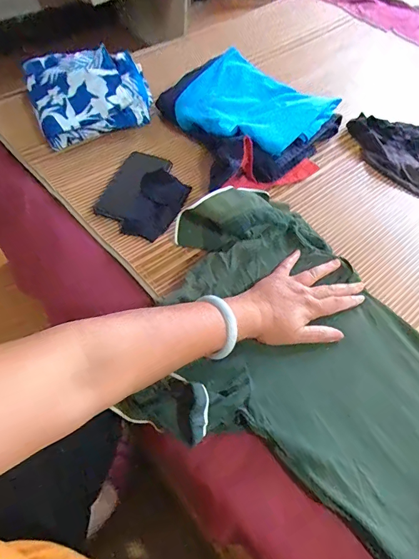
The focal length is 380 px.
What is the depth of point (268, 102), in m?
0.68
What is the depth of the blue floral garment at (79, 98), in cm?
71.6
